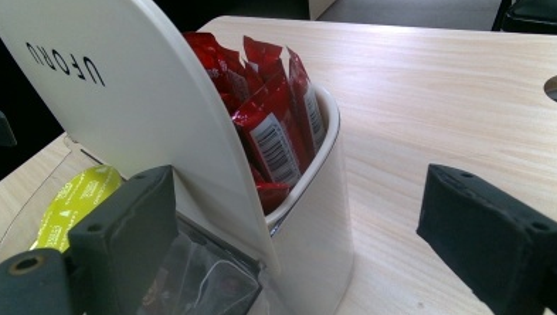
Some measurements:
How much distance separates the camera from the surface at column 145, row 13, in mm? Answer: About 52 millimetres.
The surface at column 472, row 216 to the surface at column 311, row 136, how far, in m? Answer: About 0.067 metres.
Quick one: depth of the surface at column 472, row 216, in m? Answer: About 0.077 metres.
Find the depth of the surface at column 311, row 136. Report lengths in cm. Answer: About 12.9 centimetres.
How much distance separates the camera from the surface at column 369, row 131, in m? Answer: About 0.298 metres.
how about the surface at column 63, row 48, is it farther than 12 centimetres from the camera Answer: No.
